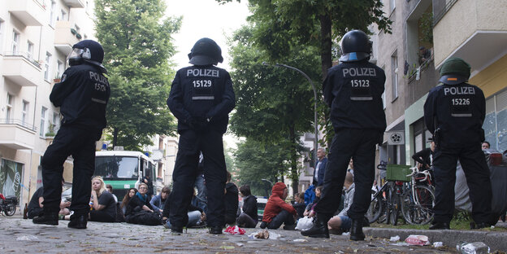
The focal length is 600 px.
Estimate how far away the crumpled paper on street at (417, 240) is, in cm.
611.7
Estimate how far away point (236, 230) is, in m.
6.78
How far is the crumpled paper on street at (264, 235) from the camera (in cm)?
602.7
